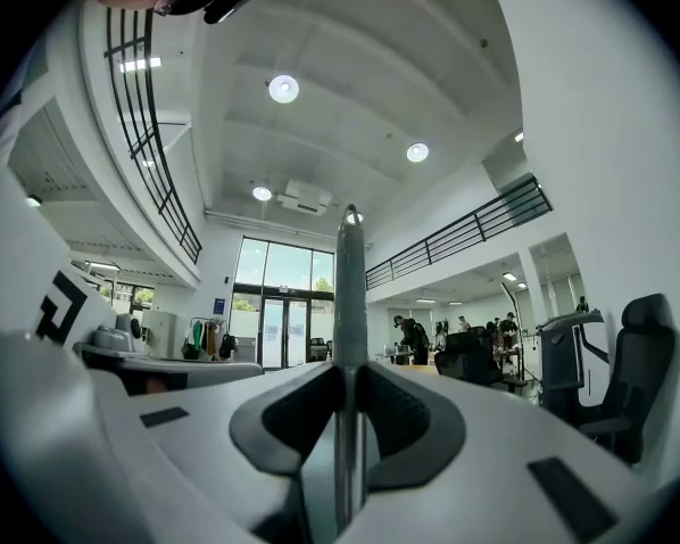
I'm checking: point (x=326, y=165) further than 9 meters from the camera?
No.

Report the point-to-point distance between point (x=305, y=148) and point (x=259, y=323).
5.6 meters.

Give the 3D distance separating point (x=326, y=165) and point (x=474, y=357).
5.8 meters.

Report the depth value at point (x=305, y=148).
4.4 meters.

What's the camera depth reading for point (x=259, y=323)?
5.2 meters.

